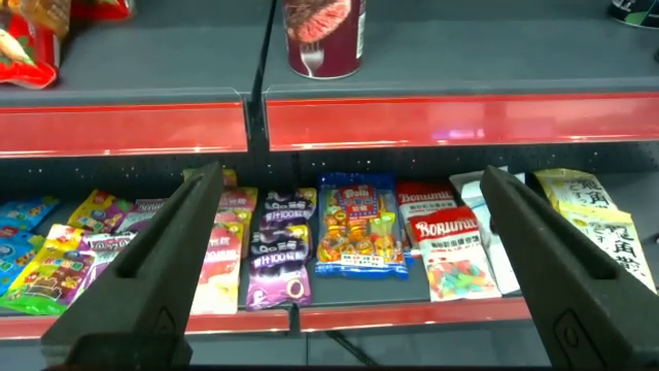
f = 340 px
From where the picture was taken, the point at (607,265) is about 82 mm away.
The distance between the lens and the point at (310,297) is 558 mm.
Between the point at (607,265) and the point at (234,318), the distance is 551 mm.
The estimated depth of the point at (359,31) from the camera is 256 mm.
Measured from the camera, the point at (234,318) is 548 mm away.
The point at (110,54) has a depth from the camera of 307 mm.
